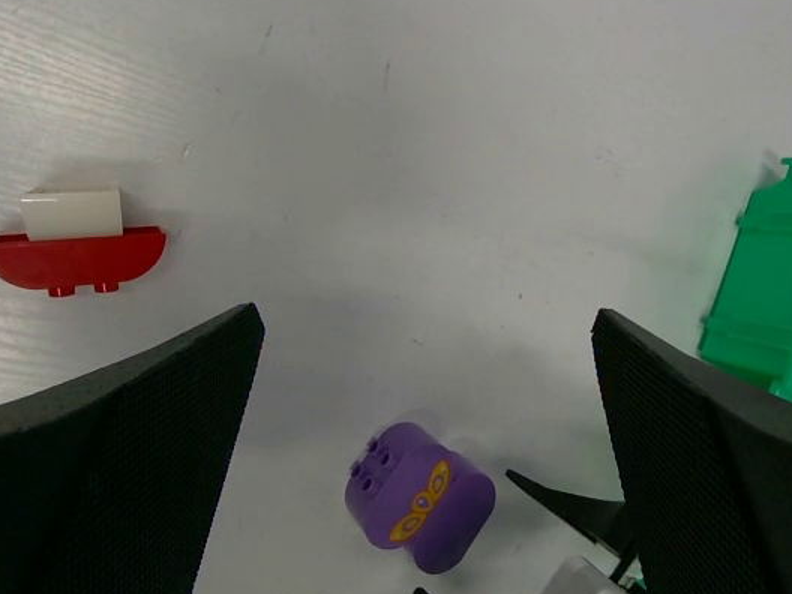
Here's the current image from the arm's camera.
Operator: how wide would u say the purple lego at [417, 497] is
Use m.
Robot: The purple lego at [417, 497]: about 0.080 m.
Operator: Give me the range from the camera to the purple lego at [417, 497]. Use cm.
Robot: The depth is 31.8 cm.
